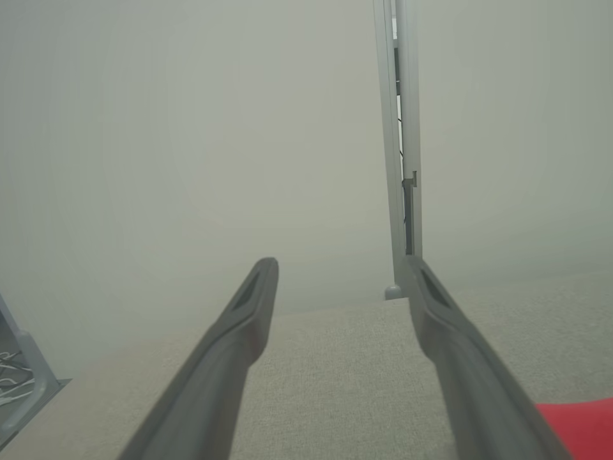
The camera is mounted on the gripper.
- how far is it the surface at (312, 81) to the surface at (111, 429)
In centimeters, please. No need to be exact. Return JSON.
- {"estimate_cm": 62}
- Looking at this photo, is the surface at (111, 429) or the surface at (526, 242) farther from where the picture was taken? Return JSON.
- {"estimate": "surface at (526, 242)"}
- Depth comparison between the surface at (46, 191) and the surface at (589, 430): which is farther? Return JSON.
- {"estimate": "surface at (46, 191)"}
- Compute the norm of the vector from the surface at (589, 430) to the surface at (46, 191). In centimeters, please. No need to be exact. Return JSON.
- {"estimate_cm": 96}
- Say which is nearer to the lens: the surface at (15, 380) or the surface at (446, 370). Return JSON.
- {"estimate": "surface at (446, 370)"}
